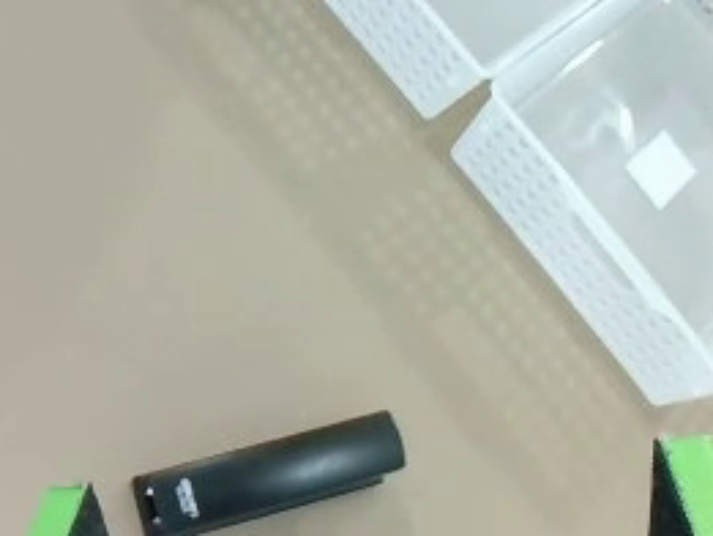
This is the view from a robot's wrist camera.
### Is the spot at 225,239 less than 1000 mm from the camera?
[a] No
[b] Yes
[b]

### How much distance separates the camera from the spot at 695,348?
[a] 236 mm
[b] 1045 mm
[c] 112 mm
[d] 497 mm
[d]

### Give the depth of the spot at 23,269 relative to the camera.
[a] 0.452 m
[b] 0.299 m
[a]

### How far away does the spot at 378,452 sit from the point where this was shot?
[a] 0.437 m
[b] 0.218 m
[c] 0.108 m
[a]

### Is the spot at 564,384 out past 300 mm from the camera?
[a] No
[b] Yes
[b]

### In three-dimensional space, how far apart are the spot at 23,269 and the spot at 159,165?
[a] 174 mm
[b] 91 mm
[b]

